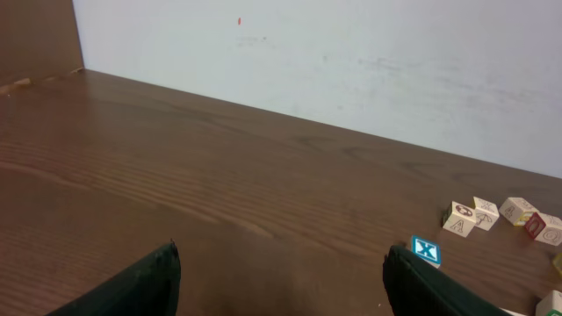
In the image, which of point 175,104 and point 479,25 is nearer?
point 479,25

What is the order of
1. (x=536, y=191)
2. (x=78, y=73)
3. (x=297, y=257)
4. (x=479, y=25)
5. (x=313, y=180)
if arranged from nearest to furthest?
(x=297, y=257) → (x=313, y=180) → (x=479, y=25) → (x=536, y=191) → (x=78, y=73)

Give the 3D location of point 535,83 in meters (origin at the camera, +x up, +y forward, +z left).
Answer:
(0.133, 0.501, -0.447)

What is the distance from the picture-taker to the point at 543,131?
536mm

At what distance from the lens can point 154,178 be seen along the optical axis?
0.377 m

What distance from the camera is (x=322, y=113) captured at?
1.977ft

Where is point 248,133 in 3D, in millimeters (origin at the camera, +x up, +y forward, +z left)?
(46, 523, 63)

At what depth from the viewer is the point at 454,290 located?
0.210ft

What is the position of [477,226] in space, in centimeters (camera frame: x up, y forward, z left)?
(-9.4, 39.3, -27.0)

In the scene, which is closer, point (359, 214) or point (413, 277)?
point (413, 277)

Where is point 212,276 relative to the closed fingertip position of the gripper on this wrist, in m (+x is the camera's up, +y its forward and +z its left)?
(-0.079, 0.176, 0.066)

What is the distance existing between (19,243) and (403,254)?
34.2 cm

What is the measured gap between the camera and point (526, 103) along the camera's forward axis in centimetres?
51.8

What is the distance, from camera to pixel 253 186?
0.395 metres

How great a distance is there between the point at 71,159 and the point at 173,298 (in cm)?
38.5

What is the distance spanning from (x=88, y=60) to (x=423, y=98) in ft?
2.420

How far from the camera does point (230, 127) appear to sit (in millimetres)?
532

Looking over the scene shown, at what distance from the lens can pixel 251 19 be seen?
0.540 metres

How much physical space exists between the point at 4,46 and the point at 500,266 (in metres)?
0.828

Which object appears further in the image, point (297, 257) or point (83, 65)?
point (83, 65)

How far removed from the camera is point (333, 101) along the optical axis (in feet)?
1.921

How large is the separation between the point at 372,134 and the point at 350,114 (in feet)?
0.216

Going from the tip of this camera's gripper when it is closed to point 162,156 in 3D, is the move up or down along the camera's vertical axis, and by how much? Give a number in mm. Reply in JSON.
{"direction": "up", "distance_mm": 37}

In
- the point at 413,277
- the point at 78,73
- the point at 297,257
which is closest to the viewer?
the point at 413,277

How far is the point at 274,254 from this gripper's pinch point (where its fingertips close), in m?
0.221

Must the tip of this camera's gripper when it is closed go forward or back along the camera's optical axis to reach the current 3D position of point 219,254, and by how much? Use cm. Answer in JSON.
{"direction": "forward", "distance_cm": 19.9}

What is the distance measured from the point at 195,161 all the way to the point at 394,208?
29.7cm
